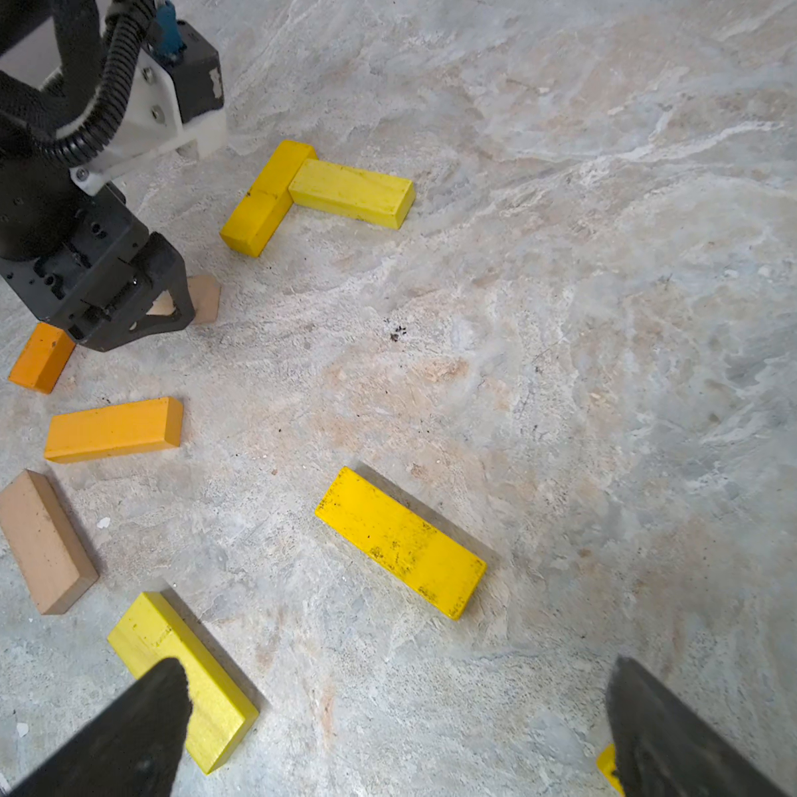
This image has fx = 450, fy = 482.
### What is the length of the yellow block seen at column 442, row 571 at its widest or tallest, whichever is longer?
90 mm.

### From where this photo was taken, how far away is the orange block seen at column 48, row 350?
335 mm.

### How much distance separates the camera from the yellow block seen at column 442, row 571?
221 mm.

